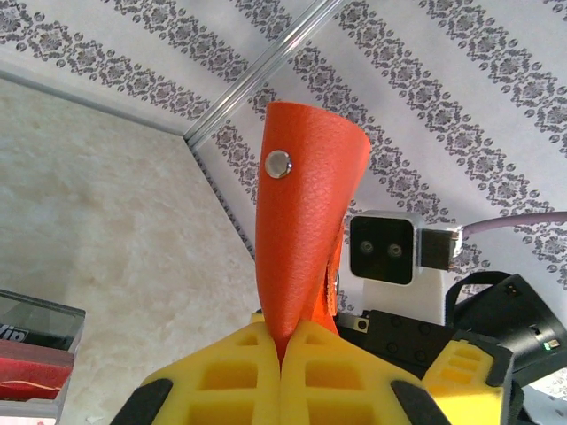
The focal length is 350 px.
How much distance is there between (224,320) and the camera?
0.561 metres

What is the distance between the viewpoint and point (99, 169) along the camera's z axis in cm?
55.2

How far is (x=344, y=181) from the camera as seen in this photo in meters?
0.083

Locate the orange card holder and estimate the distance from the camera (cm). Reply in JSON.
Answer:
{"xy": [306, 204], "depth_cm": 8.0}

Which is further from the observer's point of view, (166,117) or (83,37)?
(166,117)

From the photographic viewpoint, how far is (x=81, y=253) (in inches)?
16.96

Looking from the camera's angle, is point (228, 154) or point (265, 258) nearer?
point (265, 258)

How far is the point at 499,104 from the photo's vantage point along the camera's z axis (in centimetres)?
62.9

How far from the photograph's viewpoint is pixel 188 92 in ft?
2.595

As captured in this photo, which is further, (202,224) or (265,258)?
(202,224)

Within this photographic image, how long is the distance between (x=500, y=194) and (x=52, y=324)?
69.5 cm

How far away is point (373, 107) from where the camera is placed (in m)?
0.731

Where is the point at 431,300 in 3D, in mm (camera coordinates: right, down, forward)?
(90, 50, 202)

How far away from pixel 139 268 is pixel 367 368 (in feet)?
1.554

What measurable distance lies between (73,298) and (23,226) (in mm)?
101

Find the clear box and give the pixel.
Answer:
[35, 345]

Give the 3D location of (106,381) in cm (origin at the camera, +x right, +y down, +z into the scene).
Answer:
(-17.7, 17.2, 35.8)

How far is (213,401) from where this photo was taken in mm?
58

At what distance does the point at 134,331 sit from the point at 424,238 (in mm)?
362
